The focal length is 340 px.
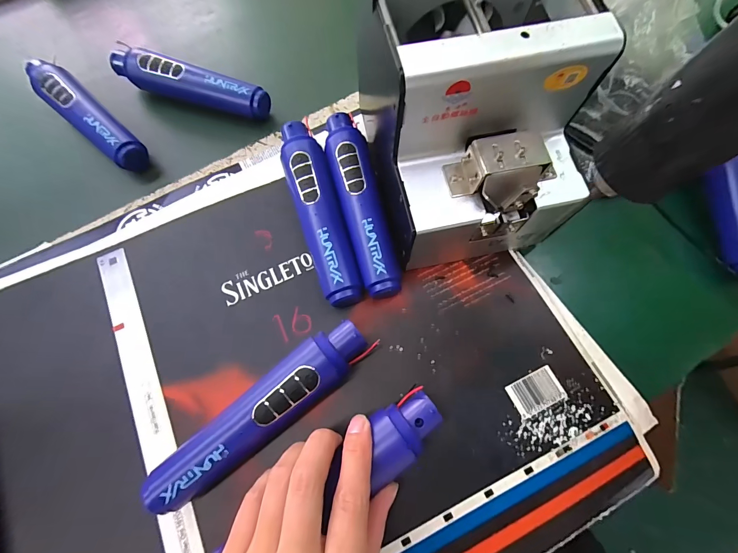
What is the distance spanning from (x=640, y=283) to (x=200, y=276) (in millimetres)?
398

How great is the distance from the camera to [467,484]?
238mm

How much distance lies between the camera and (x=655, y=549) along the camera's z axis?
31.29 inches

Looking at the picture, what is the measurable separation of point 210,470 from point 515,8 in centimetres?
37.8

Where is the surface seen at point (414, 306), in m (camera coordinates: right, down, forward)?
(0.038, 0.025, 0.283)

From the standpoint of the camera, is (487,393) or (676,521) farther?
(676,521)

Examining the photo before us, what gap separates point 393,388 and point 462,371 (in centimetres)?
5.6

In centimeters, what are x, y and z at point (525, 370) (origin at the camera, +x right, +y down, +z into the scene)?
(12.2, 7.3, 26.2)

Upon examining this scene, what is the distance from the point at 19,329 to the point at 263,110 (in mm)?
286

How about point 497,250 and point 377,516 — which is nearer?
point 377,516

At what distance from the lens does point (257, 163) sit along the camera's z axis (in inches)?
13.31

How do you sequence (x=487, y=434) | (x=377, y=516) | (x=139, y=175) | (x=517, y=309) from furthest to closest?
1. (x=139, y=175)
2. (x=517, y=309)
3. (x=487, y=434)
4. (x=377, y=516)

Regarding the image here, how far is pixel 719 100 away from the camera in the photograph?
0.10 metres

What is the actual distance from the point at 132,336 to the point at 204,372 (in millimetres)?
73

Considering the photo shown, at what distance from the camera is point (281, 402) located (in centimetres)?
23.0

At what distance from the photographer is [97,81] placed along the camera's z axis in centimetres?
38.3

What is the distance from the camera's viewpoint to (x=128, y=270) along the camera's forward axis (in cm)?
30.4

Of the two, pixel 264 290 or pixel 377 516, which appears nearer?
pixel 377 516

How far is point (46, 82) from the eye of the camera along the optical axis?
1.120 feet

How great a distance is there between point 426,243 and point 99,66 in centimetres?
44.0

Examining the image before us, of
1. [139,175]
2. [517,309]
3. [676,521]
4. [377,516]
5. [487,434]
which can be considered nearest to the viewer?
[377,516]

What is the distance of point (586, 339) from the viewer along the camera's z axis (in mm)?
269

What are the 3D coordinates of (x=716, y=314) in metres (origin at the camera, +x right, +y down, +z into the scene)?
(0.278, 0.030, 0.269)
